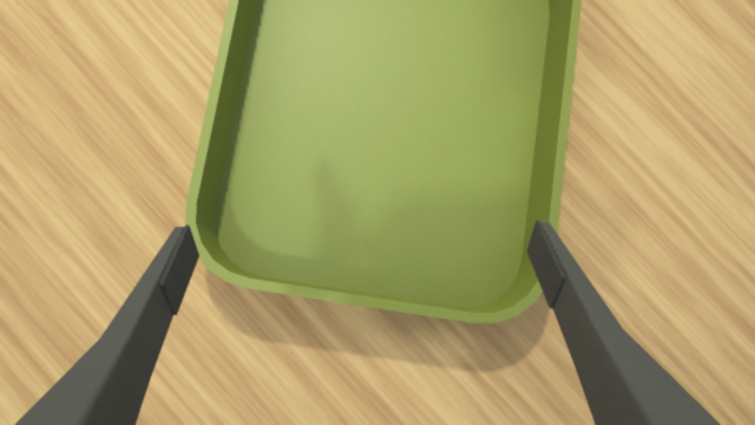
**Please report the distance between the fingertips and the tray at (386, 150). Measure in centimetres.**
12.4 cm

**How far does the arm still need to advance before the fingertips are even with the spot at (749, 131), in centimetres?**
13.3 cm

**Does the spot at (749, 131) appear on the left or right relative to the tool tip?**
Right

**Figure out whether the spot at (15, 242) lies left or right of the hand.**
Left

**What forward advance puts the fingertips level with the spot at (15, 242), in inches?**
3.1 in

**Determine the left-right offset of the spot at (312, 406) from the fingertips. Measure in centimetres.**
Left: 3.1 cm

